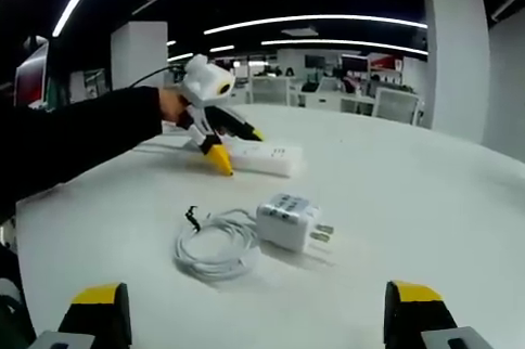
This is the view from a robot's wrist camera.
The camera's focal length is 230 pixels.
* **length of the white charger (inches):** 2.7
* **sensor-to-white charger distance (inches):** 7.2
* **the white charger_width (inches):** 1.8
